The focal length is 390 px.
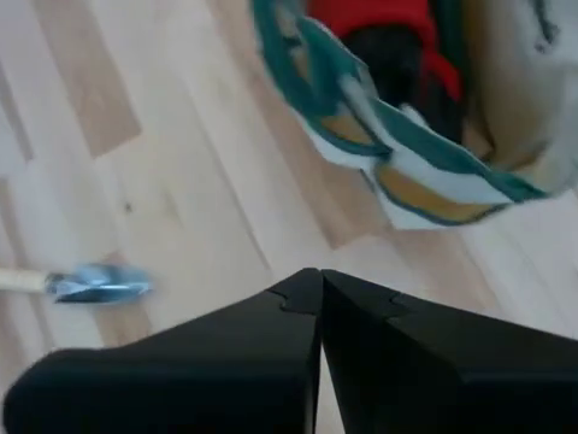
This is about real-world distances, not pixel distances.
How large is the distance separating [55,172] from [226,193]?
0.467ft

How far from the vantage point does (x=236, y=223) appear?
0.280 metres

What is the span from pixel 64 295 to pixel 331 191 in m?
0.205

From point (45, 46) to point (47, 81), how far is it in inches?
1.28

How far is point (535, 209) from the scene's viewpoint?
0.255 meters

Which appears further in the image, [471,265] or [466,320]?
[471,265]

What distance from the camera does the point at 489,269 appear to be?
254 millimetres

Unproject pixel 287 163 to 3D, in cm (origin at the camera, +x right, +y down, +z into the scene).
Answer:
(-0.1, -3.8, 28.2)

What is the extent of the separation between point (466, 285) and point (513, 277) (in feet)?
0.096

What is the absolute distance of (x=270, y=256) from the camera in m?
0.273

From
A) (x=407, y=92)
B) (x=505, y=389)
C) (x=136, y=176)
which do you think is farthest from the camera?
(x=136, y=176)

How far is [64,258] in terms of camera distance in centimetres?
29.3

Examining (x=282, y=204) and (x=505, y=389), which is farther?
(x=282, y=204)

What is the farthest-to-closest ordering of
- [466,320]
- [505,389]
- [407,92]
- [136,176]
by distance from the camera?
[136,176] > [407,92] > [466,320] > [505,389]

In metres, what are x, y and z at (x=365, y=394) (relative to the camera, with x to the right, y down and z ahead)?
(0.015, 0.034, 0.075)

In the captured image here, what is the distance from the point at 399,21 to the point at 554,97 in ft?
0.251

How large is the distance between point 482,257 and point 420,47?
0.139 meters

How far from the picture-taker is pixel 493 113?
0.201m

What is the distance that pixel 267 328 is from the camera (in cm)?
5.5

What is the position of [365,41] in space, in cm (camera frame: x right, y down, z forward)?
(3.7, -8.6, 19.2)

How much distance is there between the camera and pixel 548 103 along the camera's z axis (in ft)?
0.528

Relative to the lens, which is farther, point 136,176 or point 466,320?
point 136,176

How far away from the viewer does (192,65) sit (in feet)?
0.998
